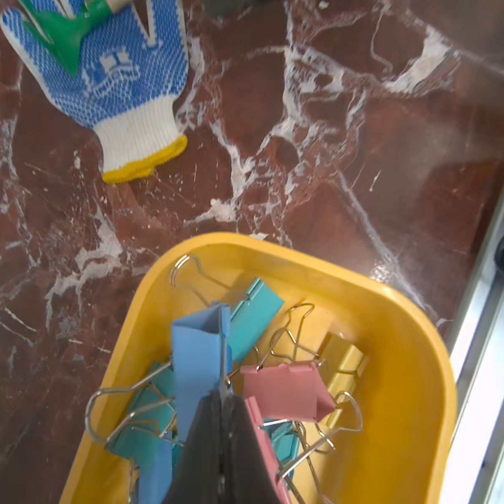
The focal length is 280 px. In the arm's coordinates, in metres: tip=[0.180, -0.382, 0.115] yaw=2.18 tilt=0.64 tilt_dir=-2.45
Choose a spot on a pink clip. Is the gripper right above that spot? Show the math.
Pink clip: pixel (282, 388)
Spot straight below the gripper: (231, 356)
Error right in the picture ≈ 0.028 m
Error up in the picture ≈ -0.009 m
Picture right, in the arm's axes = (cos(yaw), sin(yaw)) = (cos(2.18), sin(2.18)) = (-0.572, 0.820)
Picture up, in the arm's axes = (-sin(yaw), cos(yaw)) = (-0.820, -0.572)
Move = error right × picture right + error up × picture up = 0.028 × (-0.572, 0.820) + (-0.009) × (-0.820, -0.572) = (-0.009, 0.028) m
Goal = tip + move = (0.180, -0.382) + (-0.009, 0.028) = (0.171, -0.354) m
Length of the move = √((-0.009)² + 0.028²) = 0.029 m
Lined up (within 0.02 m)? 0.029 ≥ 0.02, so no
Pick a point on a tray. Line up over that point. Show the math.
Tray: pixel (423, 349)
Spot straight below the gripper: (231, 356)
Error right in the picture ≈ 0.099 m
Error up in the picture ≈ 0.010 m
Picture right, in the arm's axes = (cos(yaw), sin(yaw)) = (cos(2.18), sin(2.18)) = (-0.572, 0.820)
Picture up, in the arm's axes = (-sin(yaw), cos(yaw)) = (-0.820, -0.572)
Move = error right × picture right + error up × picture up = 0.099 × (-0.572, 0.820) + 0.010 × (-0.820, -0.572) = (-0.065, 0.075) m
Goal = tip + move = (0.180, -0.382) + (-0.065, 0.075) = (0.115, -0.307) m
Length of the move = √((-0.065)² + 0.075²) = 0.099 m
Lined up to begin with (within 0.02 m)? 0.099 ≥ 0.02, so no
